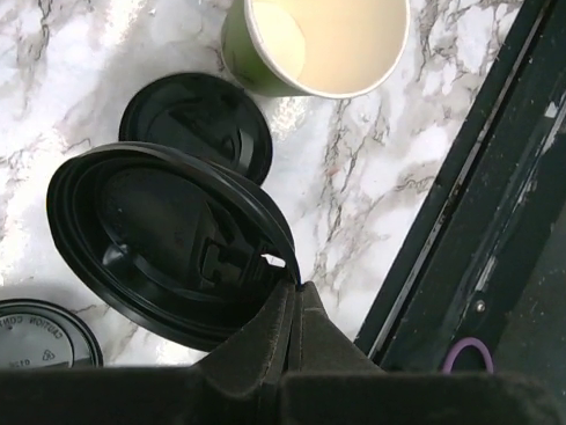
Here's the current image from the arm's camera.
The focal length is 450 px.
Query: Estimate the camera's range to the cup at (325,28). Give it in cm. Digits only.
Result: 29.0
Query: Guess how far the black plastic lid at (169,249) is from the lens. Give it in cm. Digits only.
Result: 16.6
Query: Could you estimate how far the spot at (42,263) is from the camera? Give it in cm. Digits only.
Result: 29.1
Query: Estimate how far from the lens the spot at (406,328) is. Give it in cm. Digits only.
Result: 40.0
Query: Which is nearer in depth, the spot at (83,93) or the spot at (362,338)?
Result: spot at (83,93)
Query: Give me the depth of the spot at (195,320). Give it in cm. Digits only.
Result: 16.9
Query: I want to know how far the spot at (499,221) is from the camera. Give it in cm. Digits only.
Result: 42.3
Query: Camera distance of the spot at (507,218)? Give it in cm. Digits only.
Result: 42.6
